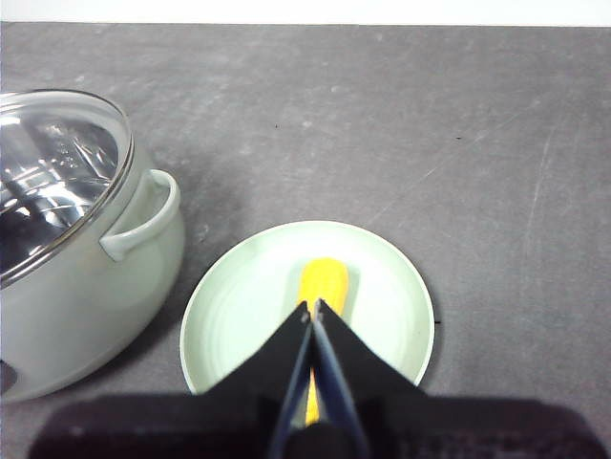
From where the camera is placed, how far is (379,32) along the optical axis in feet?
2.302

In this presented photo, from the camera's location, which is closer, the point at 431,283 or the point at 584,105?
the point at 431,283

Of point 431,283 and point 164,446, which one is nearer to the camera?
point 164,446

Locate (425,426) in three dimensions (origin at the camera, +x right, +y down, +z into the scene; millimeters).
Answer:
(14, 24, 53)

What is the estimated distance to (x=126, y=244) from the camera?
296mm

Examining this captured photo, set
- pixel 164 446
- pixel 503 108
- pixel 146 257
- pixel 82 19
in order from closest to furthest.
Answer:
1. pixel 164 446
2. pixel 146 257
3. pixel 503 108
4. pixel 82 19

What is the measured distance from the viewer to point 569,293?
359mm

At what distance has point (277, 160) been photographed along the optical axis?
0.518m

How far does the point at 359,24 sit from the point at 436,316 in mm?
558

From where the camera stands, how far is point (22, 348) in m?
0.285

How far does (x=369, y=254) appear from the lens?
391 mm

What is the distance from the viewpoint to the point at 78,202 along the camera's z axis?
443mm

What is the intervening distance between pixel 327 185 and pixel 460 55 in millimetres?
316

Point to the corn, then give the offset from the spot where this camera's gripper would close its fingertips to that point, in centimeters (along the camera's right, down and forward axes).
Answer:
[323,279], offset (0.8, 1.6, 21.4)

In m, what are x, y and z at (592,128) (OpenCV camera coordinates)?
(0.316, -0.113, 0.489)

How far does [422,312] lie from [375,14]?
0.563 meters

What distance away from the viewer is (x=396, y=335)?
346 millimetres

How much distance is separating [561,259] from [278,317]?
0.254 m
